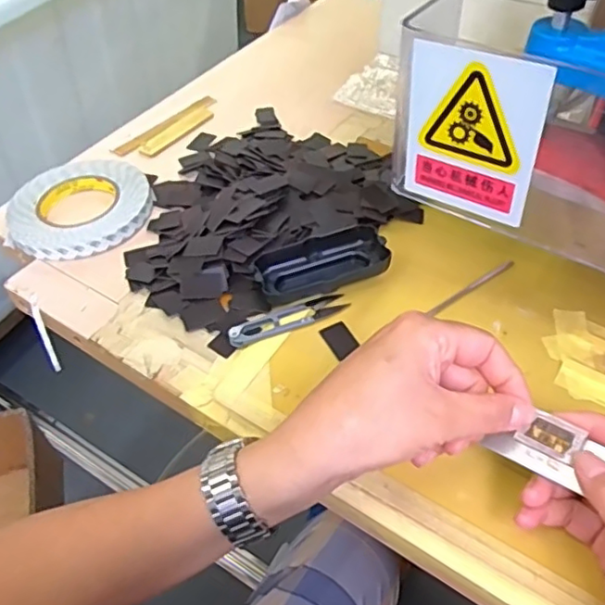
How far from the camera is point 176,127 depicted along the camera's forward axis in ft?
2.370

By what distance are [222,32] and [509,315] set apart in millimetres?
1481

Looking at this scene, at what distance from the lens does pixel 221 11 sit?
1.658 m

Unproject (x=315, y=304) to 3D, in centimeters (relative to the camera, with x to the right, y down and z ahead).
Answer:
(1.1, 0.2, 50.2)

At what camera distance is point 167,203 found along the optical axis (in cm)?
62.3

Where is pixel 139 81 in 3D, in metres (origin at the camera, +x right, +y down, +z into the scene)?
(-0.415, -0.563, 1.530)

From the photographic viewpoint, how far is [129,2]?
135.9 centimetres

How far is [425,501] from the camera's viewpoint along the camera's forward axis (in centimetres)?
38.2

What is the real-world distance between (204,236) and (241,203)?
4.5 cm

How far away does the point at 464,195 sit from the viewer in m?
0.376

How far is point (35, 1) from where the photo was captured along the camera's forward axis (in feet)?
3.694

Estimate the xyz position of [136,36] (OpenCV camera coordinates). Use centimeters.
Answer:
(-39.6, -63.3, 143.6)

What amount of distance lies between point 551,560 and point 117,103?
1.463m

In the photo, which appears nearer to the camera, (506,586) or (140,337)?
(506,586)

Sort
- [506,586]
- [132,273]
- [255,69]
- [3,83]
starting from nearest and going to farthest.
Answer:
[506,586] → [132,273] → [255,69] → [3,83]

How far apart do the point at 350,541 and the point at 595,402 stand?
0.274 m

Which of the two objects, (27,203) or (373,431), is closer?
(373,431)

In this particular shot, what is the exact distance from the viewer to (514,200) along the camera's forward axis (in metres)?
0.357

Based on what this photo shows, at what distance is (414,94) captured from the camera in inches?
13.95

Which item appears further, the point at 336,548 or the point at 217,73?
the point at 217,73

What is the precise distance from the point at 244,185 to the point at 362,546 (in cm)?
36.6

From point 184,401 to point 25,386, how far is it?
3.702ft

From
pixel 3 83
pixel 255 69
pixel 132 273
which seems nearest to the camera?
pixel 132 273
